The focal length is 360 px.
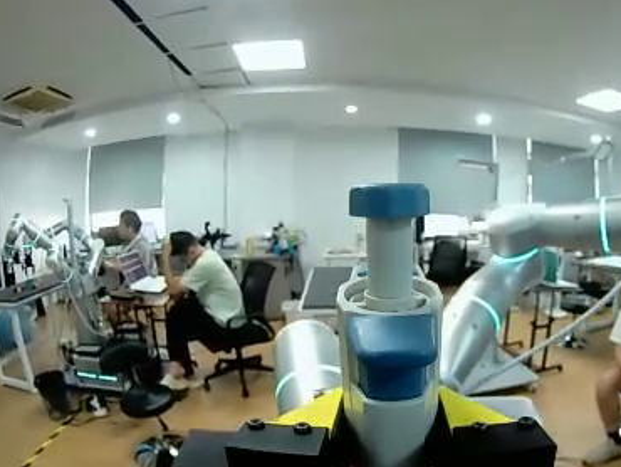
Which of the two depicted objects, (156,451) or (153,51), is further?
(153,51)

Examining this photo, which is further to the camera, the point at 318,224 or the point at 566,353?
the point at 318,224

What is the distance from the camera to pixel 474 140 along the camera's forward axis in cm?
531.6

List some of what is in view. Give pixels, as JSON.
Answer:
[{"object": "slim blue-and-white pipette", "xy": [388, 393]}]

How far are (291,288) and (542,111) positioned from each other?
379.1cm

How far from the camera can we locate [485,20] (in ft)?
6.600

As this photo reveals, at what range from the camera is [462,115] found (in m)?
4.291

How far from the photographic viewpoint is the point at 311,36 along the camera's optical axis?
2571mm

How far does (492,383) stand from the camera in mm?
1978

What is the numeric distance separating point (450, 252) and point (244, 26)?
3282mm

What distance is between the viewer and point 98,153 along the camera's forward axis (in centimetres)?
540.1

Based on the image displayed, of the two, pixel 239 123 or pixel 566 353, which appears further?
pixel 239 123

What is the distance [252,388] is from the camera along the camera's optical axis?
7.813ft

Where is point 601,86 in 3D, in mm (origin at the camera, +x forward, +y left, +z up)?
(2553, -2895, 1643)

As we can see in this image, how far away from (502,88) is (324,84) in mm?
1978

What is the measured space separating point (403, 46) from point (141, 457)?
347.6 centimetres

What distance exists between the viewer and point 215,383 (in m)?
2.464

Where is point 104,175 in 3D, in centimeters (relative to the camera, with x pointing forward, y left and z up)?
(542.0, 363.4, 103.0)
